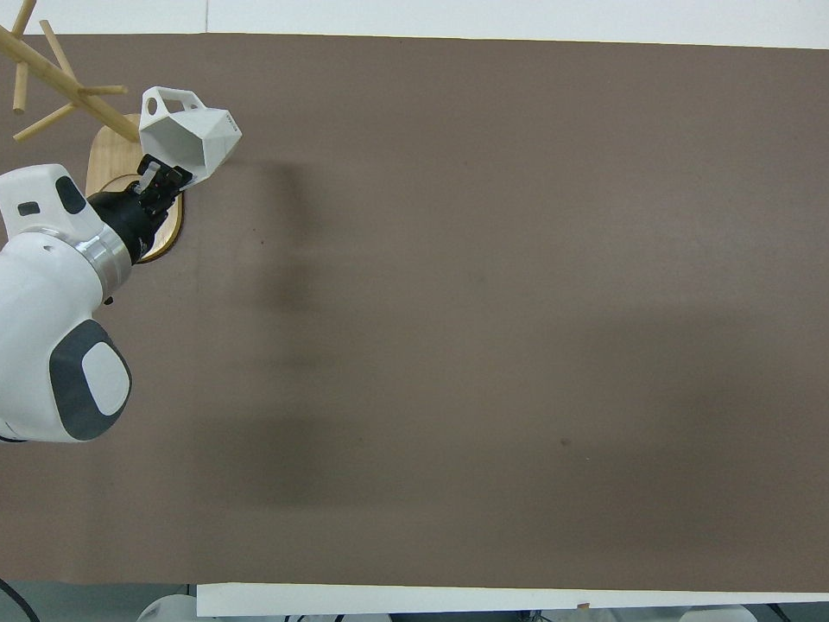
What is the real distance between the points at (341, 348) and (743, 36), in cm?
76.2
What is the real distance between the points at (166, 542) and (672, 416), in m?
0.732
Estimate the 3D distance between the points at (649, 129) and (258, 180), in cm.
58.8
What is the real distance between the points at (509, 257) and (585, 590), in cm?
48.1
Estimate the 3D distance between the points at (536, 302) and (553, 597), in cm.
41.2
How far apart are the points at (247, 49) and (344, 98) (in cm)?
16.3
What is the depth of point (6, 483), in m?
0.823
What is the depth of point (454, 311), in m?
0.850
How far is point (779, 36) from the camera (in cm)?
88.9
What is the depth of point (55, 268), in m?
0.483
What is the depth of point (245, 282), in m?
0.852
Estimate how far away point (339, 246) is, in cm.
86.2
